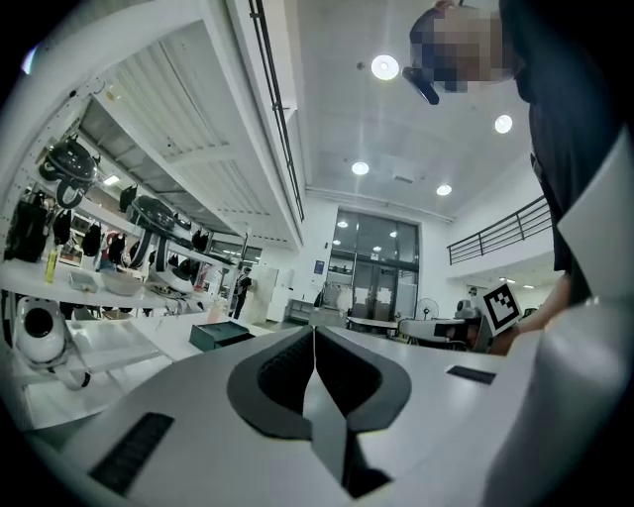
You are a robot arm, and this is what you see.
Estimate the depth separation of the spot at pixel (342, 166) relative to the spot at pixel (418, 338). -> By about 13.6 feet.
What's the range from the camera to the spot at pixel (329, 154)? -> About 13.1 feet from the camera.
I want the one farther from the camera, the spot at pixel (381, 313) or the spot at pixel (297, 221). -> I'd go with the spot at pixel (381, 313).
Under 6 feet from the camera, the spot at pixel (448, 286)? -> No
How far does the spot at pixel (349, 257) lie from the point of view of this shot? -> Somewhere near 17.1 feet.
